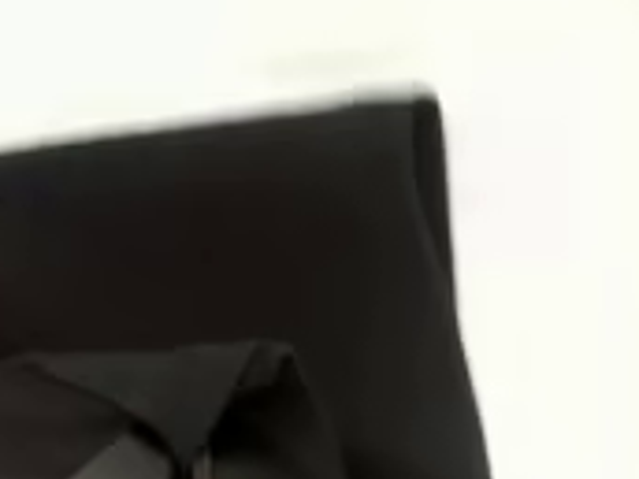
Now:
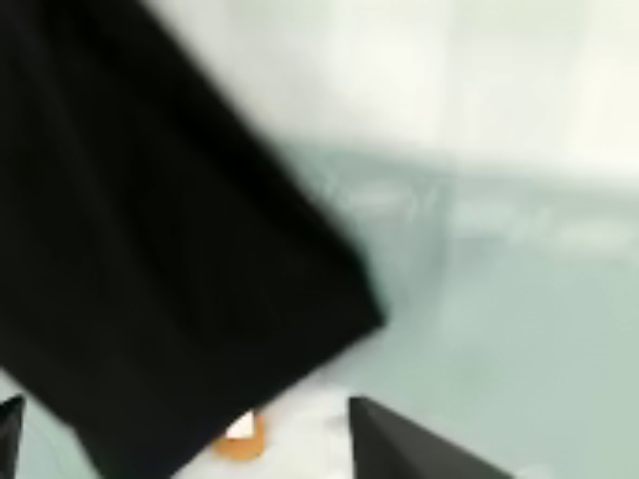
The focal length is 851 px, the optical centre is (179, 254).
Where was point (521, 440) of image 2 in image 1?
out of view
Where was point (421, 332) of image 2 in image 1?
out of view
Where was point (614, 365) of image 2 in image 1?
out of view
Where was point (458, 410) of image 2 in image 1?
out of view
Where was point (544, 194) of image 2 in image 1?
out of view
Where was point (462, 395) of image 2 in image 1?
out of view
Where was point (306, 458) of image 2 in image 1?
out of view
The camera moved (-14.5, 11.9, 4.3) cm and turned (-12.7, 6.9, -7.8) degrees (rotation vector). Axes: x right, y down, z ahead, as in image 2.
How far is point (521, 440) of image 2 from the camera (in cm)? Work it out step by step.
In image 1: out of view, so can't triangulate
Depth by eye ~ 29.2 cm
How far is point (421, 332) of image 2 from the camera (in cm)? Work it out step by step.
In image 1: out of view, so can't triangulate
Depth by eye ~ 29.9 cm
